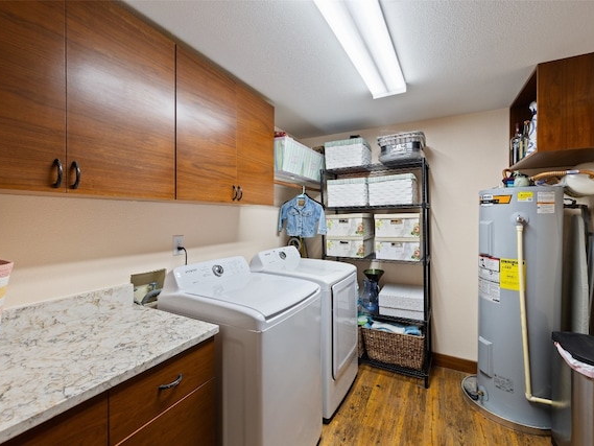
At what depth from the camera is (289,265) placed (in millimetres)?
2380

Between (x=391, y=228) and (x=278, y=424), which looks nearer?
(x=278, y=424)

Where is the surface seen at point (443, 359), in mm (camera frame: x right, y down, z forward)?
(1350, 1270, 2659)

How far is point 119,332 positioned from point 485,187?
9.27 feet

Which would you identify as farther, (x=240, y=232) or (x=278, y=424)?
(x=240, y=232)

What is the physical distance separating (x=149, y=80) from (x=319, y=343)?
1641 millimetres

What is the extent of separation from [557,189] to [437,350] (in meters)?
1.69

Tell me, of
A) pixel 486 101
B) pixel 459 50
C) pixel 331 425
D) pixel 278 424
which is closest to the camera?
pixel 278 424

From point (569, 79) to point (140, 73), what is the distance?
2286 mm

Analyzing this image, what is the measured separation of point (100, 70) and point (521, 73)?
2338 millimetres

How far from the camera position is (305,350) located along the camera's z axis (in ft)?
4.88

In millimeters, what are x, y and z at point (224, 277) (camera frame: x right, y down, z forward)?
(-464, 345, 1765)

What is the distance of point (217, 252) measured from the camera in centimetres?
204

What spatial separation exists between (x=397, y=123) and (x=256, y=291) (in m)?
2.20

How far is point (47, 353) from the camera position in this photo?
911 millimetres

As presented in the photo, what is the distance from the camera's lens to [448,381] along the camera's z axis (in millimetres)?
2427

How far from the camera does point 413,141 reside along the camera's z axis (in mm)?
2331

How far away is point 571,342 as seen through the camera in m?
1.61

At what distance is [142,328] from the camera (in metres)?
1.13

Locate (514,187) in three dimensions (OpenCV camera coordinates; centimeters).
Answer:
(144, -24, 193)

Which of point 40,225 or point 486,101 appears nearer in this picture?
point 40,225

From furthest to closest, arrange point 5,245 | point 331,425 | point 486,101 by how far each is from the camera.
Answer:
point 486,101
point 331,425
point 5,245

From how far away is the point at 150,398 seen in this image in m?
0.90
